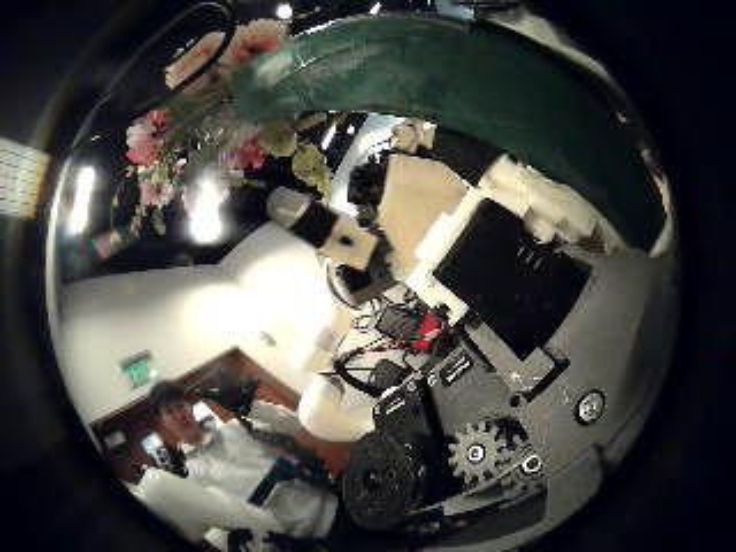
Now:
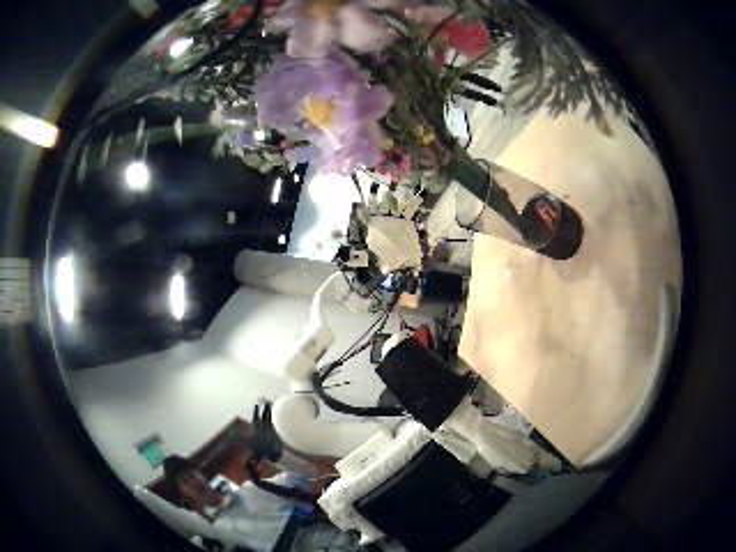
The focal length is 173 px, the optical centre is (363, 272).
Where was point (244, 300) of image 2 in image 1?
[271, 235]
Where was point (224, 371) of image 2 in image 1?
[234, 298]
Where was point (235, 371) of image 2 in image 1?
[246, 300]
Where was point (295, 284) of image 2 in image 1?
hidden
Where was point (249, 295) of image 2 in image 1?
[276, 232]
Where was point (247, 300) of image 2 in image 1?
[273, 235]
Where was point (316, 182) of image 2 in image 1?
[370, 138]
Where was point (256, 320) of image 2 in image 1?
[278, 257]
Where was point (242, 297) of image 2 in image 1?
[269, 232]
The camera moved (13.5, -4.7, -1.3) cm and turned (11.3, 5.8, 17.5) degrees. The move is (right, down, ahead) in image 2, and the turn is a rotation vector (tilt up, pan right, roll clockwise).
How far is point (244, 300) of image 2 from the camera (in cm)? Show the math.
In image 1: (271, 235)
Lens distortion: too large to triangulate
Depth ≈ 256.8 cm
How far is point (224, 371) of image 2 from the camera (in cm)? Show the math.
In image 1: (234, 298)
Lens distortion: too large to triangulate
Depth ≈ 154.2 cm
